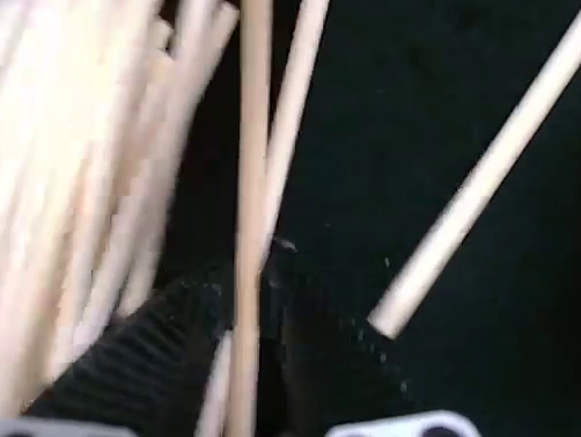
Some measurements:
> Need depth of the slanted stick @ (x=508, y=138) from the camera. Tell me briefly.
I'd say 0.115 m.
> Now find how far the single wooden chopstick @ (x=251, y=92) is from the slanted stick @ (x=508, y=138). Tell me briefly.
Straight line: 0.056 m.
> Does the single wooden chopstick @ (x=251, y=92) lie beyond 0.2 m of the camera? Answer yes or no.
no
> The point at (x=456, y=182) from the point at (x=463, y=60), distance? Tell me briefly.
0.026 m or so.
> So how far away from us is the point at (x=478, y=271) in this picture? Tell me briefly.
Its depth is about 0.123 m.
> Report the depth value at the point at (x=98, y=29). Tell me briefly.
Approximately 0.104 m.
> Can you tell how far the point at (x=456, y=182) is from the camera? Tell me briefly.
About 0.118 m from the camera.
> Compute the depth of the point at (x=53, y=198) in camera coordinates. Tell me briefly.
That's 0.114 m.
